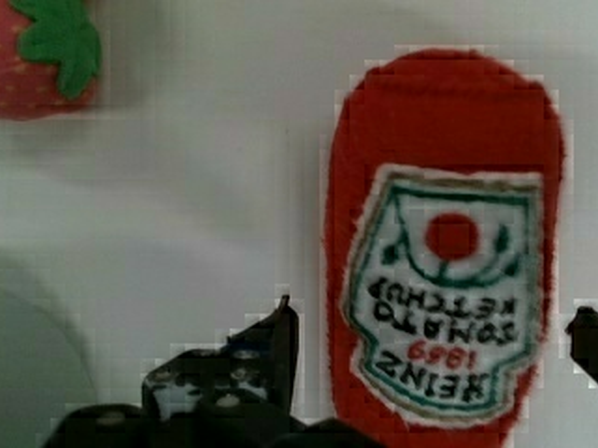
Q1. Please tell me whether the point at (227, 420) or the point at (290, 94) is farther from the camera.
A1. the point at (290, 94)

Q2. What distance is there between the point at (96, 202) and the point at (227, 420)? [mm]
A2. around 136 mm

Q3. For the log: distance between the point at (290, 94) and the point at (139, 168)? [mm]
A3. around 60 mm

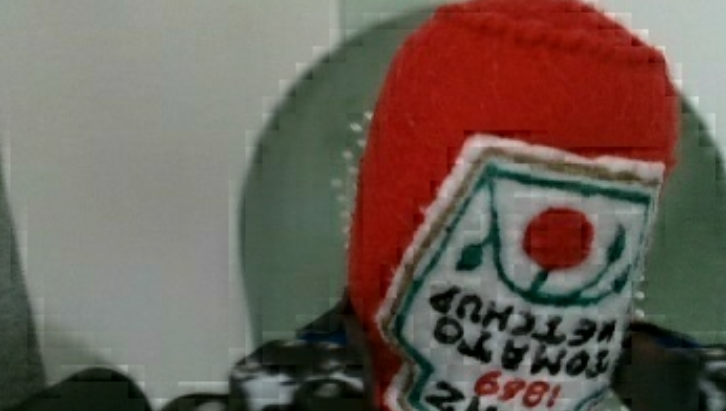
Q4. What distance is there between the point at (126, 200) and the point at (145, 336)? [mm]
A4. around 55 mm

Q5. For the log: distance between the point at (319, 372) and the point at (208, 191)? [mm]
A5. around 161 mm

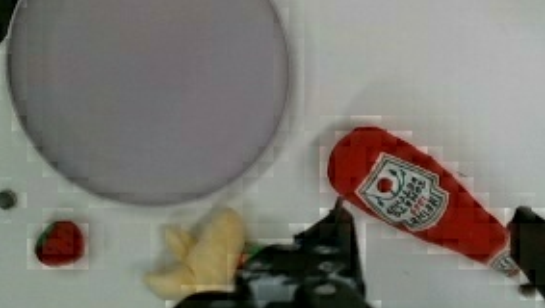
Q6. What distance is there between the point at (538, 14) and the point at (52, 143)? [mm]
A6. around 453 mm

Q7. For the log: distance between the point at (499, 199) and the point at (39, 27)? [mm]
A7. around 432 mm

